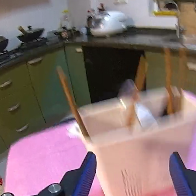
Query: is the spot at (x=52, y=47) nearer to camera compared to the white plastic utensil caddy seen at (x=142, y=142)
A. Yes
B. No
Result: B.
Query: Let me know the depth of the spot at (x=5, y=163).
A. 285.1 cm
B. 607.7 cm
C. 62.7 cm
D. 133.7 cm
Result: D.
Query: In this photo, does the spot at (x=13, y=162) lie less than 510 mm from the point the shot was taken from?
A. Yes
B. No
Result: A.
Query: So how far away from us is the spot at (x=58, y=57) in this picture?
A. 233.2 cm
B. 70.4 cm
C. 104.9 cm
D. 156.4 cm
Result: D.
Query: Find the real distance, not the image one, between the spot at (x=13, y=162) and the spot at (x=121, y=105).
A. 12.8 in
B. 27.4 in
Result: A.
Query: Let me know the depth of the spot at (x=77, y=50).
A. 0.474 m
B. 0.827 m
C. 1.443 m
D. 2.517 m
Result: C.
